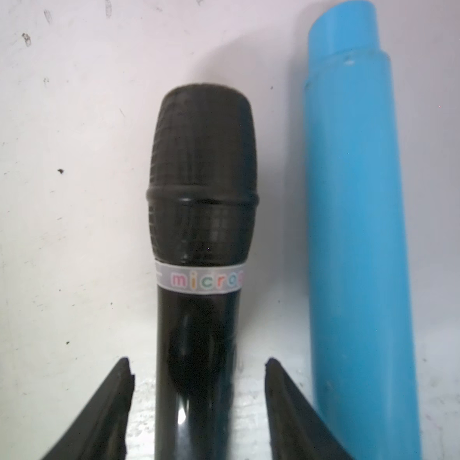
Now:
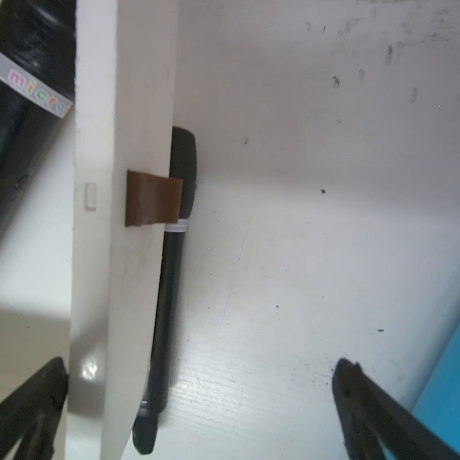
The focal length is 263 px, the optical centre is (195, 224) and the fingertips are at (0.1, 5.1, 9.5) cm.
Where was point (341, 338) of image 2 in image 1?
[151, 345]
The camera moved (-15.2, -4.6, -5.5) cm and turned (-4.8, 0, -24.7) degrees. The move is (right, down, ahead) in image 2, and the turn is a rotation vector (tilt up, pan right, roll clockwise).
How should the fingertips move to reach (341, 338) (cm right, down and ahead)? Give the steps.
In image 1: (151, 345)
Lens distortion: small
Without the rotation = (151, 345) rotated by (4.8, 0, 24.7) degrees = (112, 292)
Parallax in x = 112 − 341 = -229 px
Pixels from centre = 112 − 195 = -83 px
Depth = (focal length × move right − pixels from centre × move ahead) / parallax = (263 × (-15.2) − (-83) × (-5.5)) / (-229) = (-3997.6 − 456.5) / (-229) = -4454.1 / (-229) = 19.5 cm
Right of the camera ≈ 10.8 cm
Down from the camera ≈ 7.8 cm
From the fingertips = (right, down, depth) − fingertips = (10.8, 7.8, 19.5) − (0.1, 5.1, 9.5) = (10.7, 2.7, 10.0) cm
Between the fingers? no
